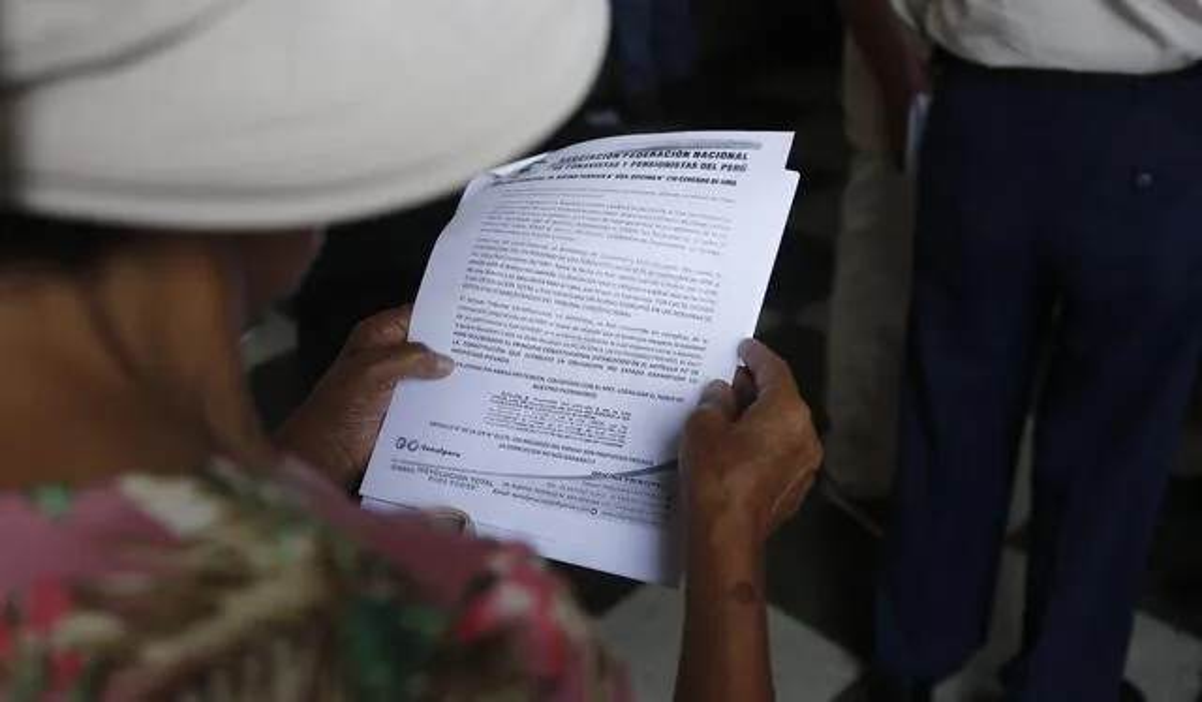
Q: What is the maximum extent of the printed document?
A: Estimated 0.27 meters.
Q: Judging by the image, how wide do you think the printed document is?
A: Best guess: 0.18 meters.
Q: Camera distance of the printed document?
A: 1.23 meters, roughly.
